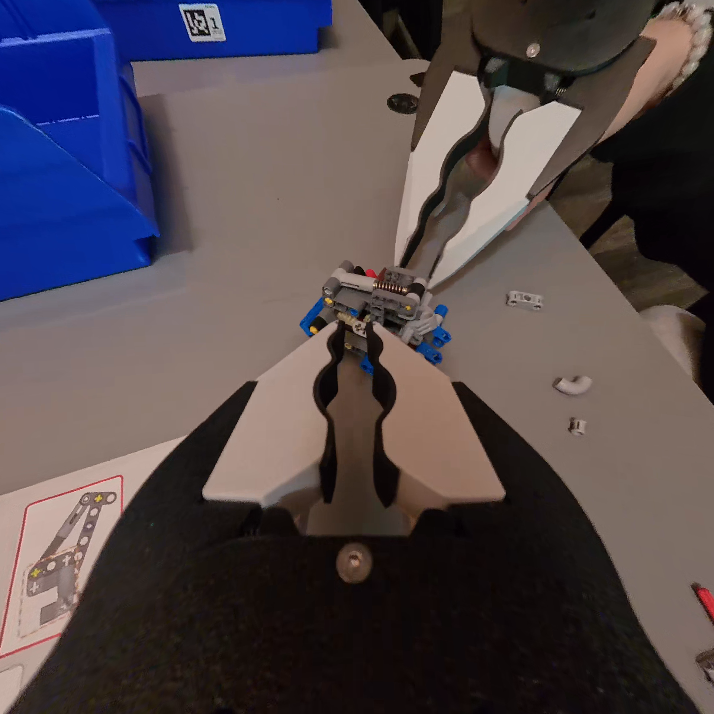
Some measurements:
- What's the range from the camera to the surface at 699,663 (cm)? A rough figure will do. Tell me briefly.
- From the viewpoint of this photo, the surface at 699,663 is 13 cm away.
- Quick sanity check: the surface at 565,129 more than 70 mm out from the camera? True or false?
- true
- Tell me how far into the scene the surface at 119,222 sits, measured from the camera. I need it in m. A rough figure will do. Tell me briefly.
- In camera coordinates, the surface at 119,222 has a depth of 0.17 m.
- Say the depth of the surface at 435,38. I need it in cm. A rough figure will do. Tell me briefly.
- The surface at 435,38 sits 71 cm from the camera.
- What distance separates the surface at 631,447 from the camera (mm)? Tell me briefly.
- The surface at 631,447 appears at a camera distance of 173 mm.
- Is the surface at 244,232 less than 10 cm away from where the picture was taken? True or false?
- false
